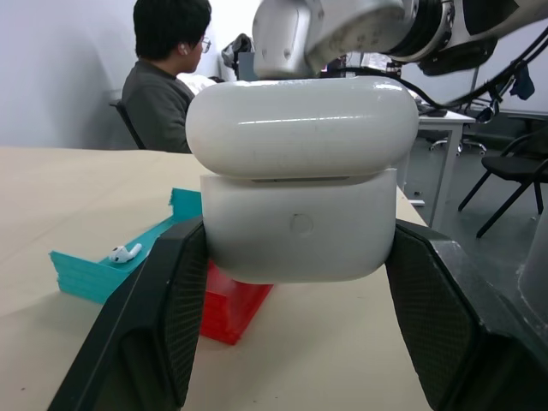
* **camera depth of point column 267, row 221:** 3.3 inches
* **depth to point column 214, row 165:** 3.1 inches
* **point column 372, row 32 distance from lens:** 10.0 inches
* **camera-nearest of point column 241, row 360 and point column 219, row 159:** point column 219, row 159
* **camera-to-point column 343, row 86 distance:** 3.0 inches
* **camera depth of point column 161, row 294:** 2.5 inches
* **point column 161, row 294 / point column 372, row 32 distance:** 10.3 inches
